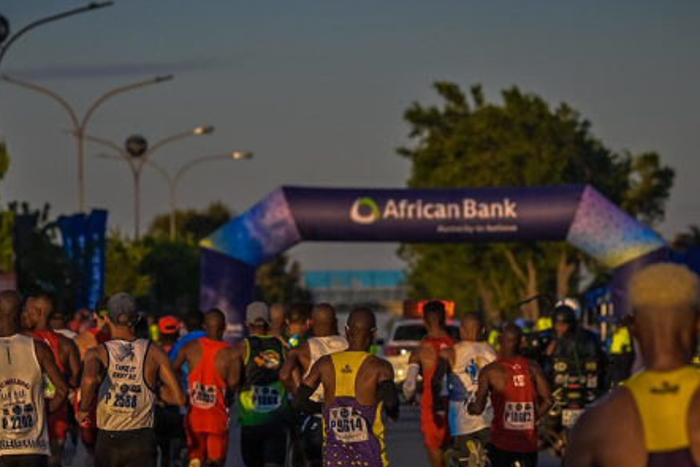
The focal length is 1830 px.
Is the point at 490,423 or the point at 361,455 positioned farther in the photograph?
the point at 490,423

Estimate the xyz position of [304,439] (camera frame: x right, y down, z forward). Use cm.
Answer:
(-35, 161, 1422)

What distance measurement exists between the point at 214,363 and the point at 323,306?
222 cm

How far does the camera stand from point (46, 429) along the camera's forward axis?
10717 millimetres

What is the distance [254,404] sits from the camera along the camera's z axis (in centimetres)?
1398

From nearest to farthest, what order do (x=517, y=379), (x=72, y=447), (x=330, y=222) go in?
(x=517, y=379), (x=72, y=447), (x=330, y=222)

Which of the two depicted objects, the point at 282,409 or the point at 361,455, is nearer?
the point at 361,455

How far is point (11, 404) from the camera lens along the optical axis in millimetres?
10547

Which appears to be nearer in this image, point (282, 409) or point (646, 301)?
point (646, 301)

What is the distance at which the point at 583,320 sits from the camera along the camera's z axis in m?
45.6

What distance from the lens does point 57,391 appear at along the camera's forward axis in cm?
1075

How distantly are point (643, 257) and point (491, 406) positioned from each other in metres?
23.8

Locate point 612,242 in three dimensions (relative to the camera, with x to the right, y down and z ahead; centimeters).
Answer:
(538, 20, 3751)

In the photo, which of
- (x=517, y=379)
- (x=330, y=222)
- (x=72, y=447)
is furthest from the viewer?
(x=330, y=222)

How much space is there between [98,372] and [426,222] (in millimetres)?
27832

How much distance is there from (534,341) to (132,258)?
2174 inches

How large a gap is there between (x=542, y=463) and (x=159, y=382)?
41.4ft

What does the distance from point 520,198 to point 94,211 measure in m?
9.62

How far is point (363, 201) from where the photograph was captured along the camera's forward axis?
126 ft

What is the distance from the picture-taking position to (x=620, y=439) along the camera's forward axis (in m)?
4.87

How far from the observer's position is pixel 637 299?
199 inches

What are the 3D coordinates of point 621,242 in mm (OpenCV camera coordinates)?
(5557, 195, 37381)

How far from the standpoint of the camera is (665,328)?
16.4 ft
